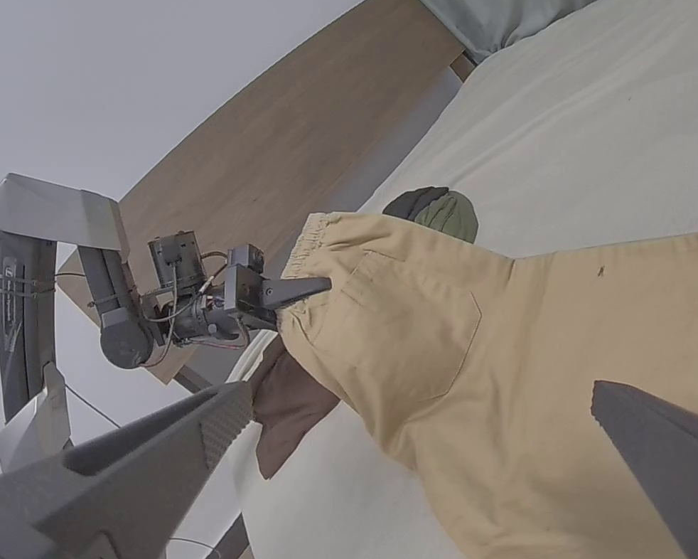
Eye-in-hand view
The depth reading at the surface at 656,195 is 26.0 centimetres.
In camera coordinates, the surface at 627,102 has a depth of 36.4 centimetres.
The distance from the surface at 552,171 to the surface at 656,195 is 17.8 centimetres.
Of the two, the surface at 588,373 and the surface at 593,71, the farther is the surface at 593,71.
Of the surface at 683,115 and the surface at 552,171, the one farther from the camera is the surface at 552,171.
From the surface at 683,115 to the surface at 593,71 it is 30.4 centimetres.
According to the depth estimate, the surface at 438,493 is 26.0 centimetres from the camera.
